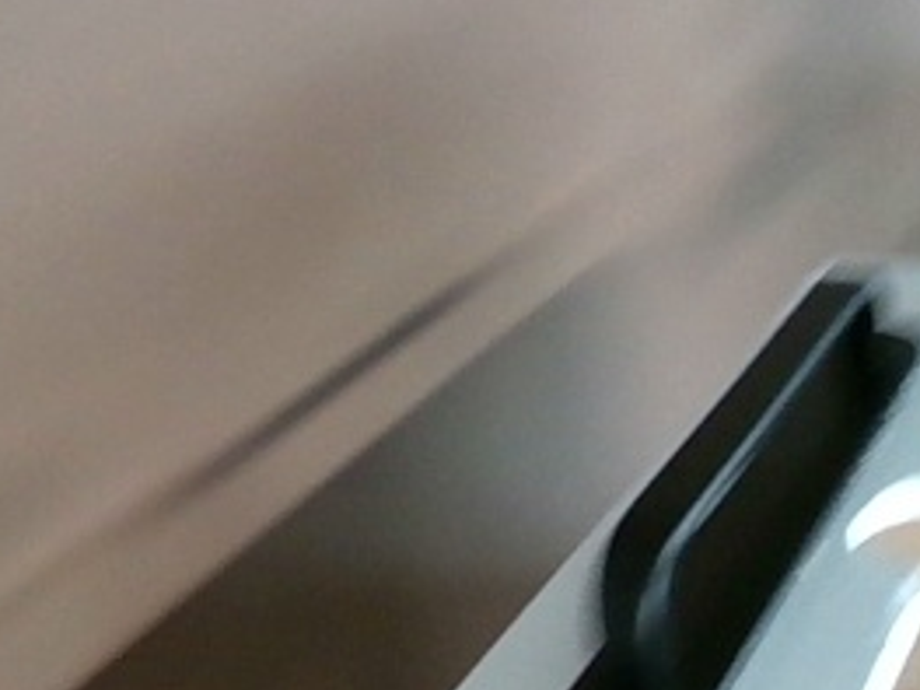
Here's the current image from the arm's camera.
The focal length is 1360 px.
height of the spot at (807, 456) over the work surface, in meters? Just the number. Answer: 0.148
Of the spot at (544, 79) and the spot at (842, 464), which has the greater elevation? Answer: spot at (842, 464)
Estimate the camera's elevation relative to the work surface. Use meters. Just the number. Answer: 0.249
